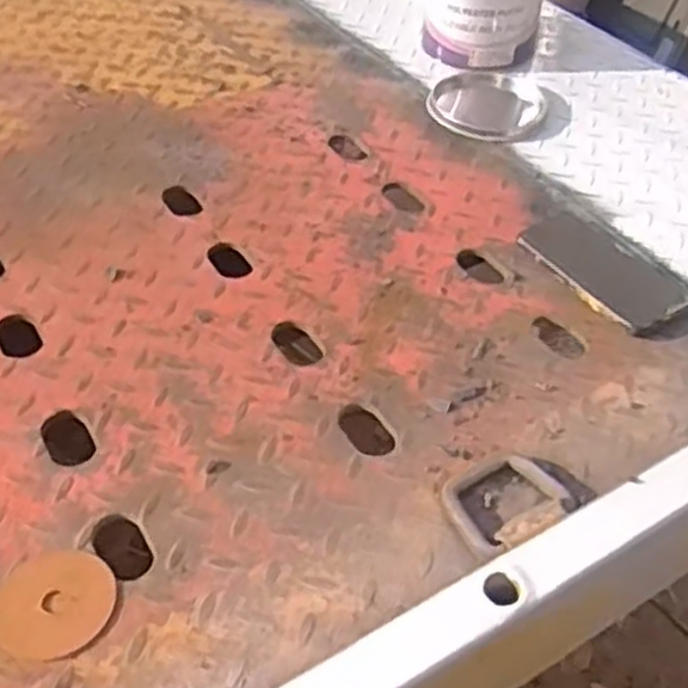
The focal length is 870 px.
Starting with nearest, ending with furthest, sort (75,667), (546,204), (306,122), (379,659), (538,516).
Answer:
1. (379,659)
2. (75,667)
3. (538,516)
4. (546,204)
5. (306,122)

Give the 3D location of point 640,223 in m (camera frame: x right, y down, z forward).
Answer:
(0.301, -0.122, 0.869)

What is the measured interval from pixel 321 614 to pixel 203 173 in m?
0.518

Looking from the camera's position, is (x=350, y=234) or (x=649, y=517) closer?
(x=649, y=517)

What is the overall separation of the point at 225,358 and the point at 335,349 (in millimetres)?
93

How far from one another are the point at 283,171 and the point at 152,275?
207 mm

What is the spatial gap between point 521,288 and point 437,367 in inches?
5.21

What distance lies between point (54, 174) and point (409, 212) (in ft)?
1.225

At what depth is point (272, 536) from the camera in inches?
23.88

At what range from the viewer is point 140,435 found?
0.669 metres

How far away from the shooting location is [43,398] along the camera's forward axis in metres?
0.696

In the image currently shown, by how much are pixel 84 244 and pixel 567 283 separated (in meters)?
0.458

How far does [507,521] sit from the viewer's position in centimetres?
61.5

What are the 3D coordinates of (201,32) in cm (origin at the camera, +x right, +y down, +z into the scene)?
(-19.2, -41.8, 115.8)

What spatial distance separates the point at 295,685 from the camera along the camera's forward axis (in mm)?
479

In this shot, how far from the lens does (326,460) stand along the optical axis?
65.4 centimetres

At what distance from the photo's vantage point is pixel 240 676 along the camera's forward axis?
53.7 cm

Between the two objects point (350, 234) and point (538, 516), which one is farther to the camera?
point (350, 234)

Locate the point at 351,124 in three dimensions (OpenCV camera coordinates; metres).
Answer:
(0.009, -0.252, 0.991)

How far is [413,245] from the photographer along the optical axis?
0.836 metres

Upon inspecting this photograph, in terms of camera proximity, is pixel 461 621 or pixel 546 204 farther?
pixel 546 204

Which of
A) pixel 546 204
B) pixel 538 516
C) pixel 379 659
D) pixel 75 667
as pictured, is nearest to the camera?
pixel 379 659

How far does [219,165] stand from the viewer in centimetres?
93.0
